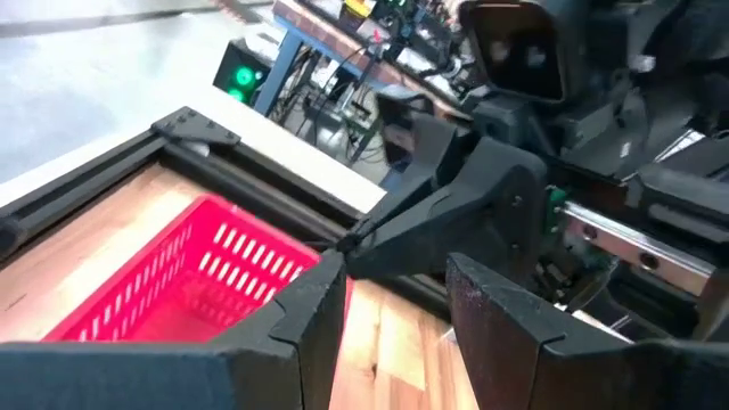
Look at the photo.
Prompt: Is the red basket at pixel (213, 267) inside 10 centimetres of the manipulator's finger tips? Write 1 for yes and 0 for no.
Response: 0

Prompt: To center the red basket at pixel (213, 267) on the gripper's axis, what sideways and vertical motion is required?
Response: 11.5 centimetres to the left, 6.9 centimetres down

